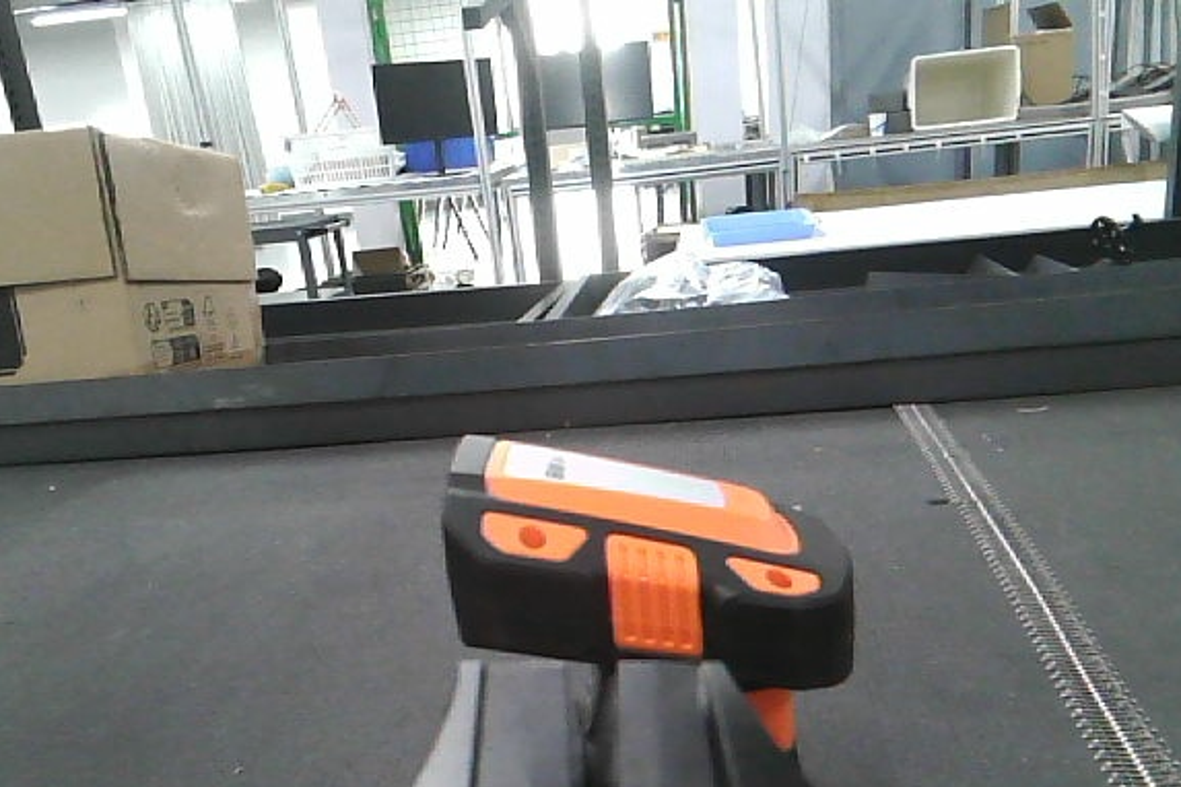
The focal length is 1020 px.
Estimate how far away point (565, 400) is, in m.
0.891
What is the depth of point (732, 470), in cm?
75.7
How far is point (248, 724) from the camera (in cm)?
50.3
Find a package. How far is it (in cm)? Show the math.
Pixel: (99, 262)
Edges: (79, 130), (98, 375)
Size in the image = sqrt((98 - 79)^2 + (375 - 130)^2) = 246 px
True size: about 21.7 cm
Depth = focal length * true size / size in the image = 1020 * 21.7 / 246 = 90.0 cm
